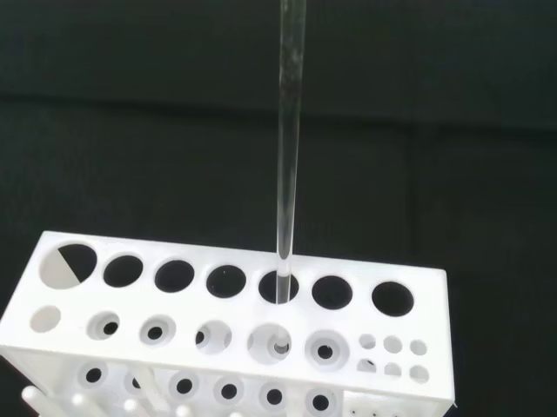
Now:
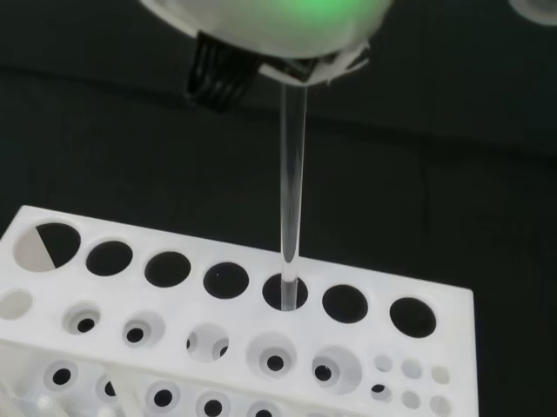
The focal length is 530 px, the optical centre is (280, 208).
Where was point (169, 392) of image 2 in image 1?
[189, 380]
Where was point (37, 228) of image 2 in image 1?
[59, 249]
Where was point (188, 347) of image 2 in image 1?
[199, 342]
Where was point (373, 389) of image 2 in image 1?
[360, 364]
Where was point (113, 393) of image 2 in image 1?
[138, 386]
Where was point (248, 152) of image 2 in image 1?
[243, 154]
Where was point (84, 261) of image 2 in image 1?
[102, 276]
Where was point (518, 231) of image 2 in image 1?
[500, 205]
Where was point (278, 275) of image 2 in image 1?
[274, 272]
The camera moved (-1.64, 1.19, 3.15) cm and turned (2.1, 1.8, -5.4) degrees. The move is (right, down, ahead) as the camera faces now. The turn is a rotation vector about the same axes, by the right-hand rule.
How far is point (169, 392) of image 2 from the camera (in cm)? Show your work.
Match in image 1: (189, 380)
Lens distortion: small
Without the rotation = (189, 380) rotated by (-2.1, -1.8, 5.4) degrees = (153, 393)
Shift in x = 153 − 169 = -16 px
Pixels from centre = 153 − 280 = -127 px
Depth = (focal length × move right − pixels from centre × move ahead) / shift = (530 × (-1.64) − (-127) × 3.15) / (-16) = (-869.2 − (-400.05)) / (-16) = -469.15 / (-16) = 29.3 cm
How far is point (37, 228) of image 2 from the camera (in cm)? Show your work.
Match in image 1: (59, 249)
Lens distortion: small
Without the rotation = (59, 249) rotated by (-2.1, -1.8, 5.4) degrees = (35, 247)
Shift in y = 247 − 228 = 19 px
Pixels from centre = 247 − 208 = 39 px
Depth = (focal length × move down − pixels from centre × move ahead) / shift = (530 × 1.19 − 39 × 3.15) / 19 = (630.7 − 122.85) / 19 = 507.85 / 19 = 26.7 cm
